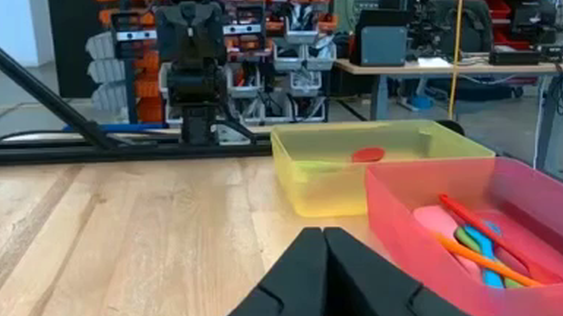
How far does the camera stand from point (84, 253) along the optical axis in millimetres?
468

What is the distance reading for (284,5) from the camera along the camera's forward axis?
7.355 ft

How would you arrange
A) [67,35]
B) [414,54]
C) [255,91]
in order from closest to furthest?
[255,91] → [414,54] → [67,35]

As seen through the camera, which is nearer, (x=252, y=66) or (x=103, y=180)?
(x=103, y=180)

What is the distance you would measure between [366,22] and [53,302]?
2.11 metres

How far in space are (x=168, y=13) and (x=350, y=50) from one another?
1957 millimetres

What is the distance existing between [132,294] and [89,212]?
0.620 feet

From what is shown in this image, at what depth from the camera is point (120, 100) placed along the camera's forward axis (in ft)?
8.96

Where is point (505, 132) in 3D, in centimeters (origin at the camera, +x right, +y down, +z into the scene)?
(164.4, -18.8, 349.6)

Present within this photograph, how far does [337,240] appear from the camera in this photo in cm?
9.7

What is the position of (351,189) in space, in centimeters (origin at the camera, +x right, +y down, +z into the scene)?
(8.0, 3.6, 54.5)

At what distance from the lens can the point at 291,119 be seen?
7.797 feet

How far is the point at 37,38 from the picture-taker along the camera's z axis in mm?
4659

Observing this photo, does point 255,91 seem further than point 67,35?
No

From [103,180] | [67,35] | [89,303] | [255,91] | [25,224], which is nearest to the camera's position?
[89,303]

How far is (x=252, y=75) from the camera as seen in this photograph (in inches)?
92.92

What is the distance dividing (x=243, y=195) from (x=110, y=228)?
0.17 meters

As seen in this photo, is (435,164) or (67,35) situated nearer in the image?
(435,164)

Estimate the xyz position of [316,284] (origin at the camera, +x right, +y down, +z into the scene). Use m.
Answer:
(0.006, 0.020, 0.075)

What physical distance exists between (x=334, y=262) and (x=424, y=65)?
244.7 centimetres

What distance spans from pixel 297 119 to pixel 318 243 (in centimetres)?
230.1

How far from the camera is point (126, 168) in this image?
70.0cm

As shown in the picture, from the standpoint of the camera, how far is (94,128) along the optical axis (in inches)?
28.15
